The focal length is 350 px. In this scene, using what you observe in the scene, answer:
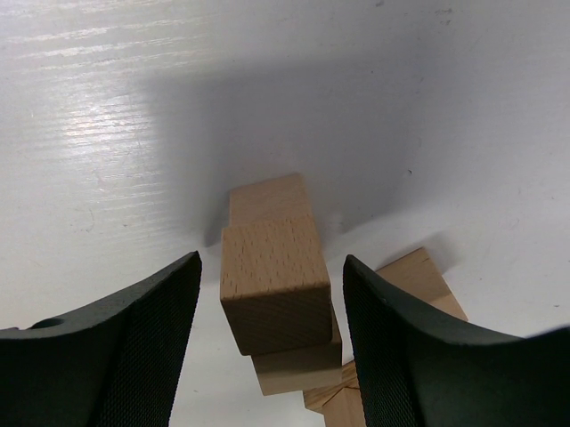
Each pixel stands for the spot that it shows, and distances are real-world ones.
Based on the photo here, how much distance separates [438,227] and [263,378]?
0.348ft

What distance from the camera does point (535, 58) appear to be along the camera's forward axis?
11.9 cm

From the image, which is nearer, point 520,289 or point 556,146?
point 556,146

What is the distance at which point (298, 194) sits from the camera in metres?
0.128

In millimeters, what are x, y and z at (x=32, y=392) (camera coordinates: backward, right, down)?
(-56, -41, 29)

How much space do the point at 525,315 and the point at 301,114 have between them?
0.679ft

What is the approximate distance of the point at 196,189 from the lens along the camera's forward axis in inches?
5.45

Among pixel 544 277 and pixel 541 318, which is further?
pixel 541 318

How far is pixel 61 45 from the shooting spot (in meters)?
0.102

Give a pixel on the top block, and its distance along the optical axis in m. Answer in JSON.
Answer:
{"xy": [272, 288], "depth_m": 0.091}

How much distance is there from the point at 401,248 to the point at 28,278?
6.97 inches

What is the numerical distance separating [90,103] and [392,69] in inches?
3.97

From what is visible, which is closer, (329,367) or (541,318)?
(329,367)

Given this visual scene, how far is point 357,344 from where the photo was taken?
0.380ft

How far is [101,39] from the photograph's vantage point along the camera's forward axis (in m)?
0.102

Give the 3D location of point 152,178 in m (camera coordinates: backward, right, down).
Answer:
(-0.133, -0.050, -0.014)

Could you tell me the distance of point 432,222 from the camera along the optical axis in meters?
0.163

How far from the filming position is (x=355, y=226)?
15.9 centimetres
